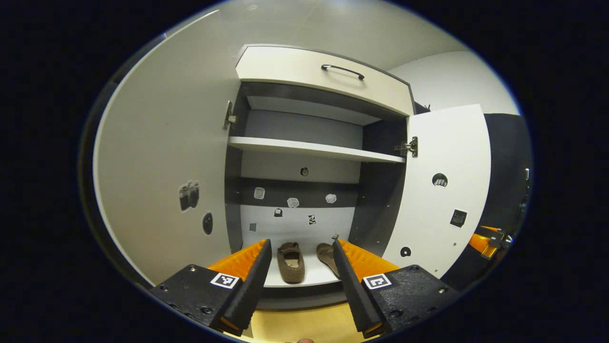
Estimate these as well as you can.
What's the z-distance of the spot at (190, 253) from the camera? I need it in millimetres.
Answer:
110 millimetres
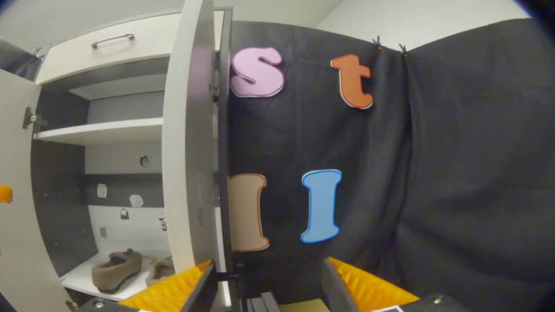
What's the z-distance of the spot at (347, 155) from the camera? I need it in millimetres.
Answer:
809 millimetres
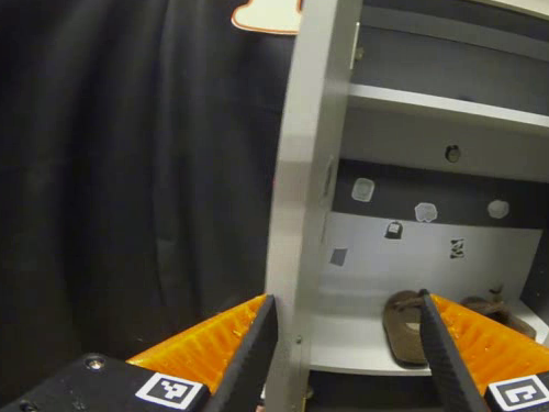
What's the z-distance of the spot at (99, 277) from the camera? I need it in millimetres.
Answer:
622 millimetres
